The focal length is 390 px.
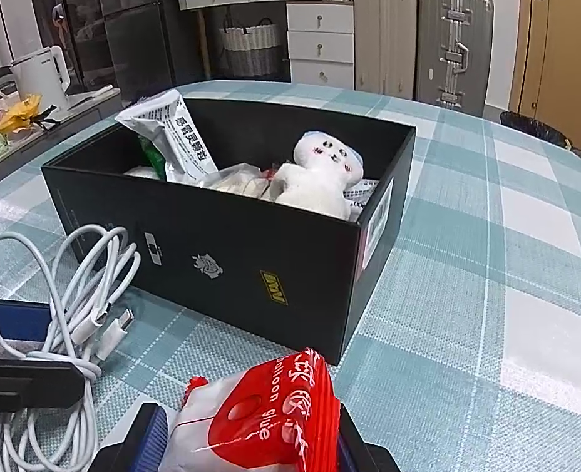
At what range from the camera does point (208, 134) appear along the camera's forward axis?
0.859ft

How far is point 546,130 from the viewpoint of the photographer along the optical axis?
1051 mm

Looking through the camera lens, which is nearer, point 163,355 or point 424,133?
point 163,355

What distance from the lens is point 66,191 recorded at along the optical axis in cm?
17.9

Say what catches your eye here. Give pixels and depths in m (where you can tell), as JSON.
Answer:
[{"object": "checked tablecloth", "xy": [506, 293], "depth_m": 0.200}, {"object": "plush toy", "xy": [319, 174], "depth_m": 0.169}, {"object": "open black box", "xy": [225, 260], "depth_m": 0.154}, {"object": "red-and-white balloon glue packet", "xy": [257, 442], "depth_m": 0.084}, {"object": "snack bag", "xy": [175, 135]}]

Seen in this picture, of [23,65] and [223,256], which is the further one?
[23,65]

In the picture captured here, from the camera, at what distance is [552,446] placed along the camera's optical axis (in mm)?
122

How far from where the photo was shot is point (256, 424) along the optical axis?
89mm

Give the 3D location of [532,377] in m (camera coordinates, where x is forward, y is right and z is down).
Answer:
(0.153, 0.121, 0.060)

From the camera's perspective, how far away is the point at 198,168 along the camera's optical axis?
0.247 meters

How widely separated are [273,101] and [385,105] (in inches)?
5.81

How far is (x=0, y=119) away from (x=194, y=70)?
158.6 cm

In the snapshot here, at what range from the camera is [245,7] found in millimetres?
2073

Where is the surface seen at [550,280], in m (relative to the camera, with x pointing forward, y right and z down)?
(0.212, 0.172, 0.018)

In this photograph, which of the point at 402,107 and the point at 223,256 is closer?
the point at 223,256

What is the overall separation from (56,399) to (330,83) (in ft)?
6.435

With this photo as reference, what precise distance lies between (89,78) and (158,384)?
3.030 metres

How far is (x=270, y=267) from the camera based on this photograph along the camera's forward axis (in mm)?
145
